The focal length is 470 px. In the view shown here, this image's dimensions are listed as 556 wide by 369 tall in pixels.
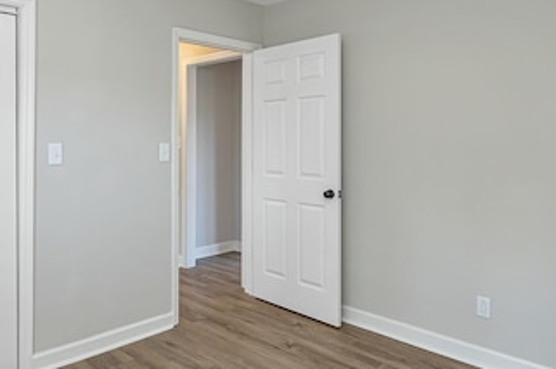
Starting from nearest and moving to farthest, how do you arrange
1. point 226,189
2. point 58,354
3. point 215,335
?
1. point 58,354
2. point 215,335
3. point 226,189

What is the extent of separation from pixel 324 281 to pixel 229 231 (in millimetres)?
2563

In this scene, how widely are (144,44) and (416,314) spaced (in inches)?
100

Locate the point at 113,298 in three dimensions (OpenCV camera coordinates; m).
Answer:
(-1.09, 0.75, 2.97)

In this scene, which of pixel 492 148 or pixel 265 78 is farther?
pixel 265 78

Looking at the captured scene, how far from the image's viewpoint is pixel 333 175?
3492 mm

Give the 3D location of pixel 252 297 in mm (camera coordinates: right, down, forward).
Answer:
(-250, 973, 4098)

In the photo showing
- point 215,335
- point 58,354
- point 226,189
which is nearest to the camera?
point 58,354

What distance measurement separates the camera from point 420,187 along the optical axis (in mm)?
3270

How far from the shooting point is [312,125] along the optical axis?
358 centimetres

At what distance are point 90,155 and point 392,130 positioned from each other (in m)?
2.01

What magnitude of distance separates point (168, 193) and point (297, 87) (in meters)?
1.27

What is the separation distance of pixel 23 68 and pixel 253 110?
1.92 m

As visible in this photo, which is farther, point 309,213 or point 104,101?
point 309,213

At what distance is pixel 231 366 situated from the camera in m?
2.82

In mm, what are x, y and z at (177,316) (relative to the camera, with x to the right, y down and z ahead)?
(-749, 963, 3384)

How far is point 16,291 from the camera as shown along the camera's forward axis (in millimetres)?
2497

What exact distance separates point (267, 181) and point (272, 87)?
2.47 ft

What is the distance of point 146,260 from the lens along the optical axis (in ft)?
10.4

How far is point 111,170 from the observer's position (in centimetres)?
293

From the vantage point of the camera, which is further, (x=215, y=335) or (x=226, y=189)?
(x=226, y=189)

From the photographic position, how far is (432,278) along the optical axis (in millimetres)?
3227

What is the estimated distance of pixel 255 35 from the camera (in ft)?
13.0
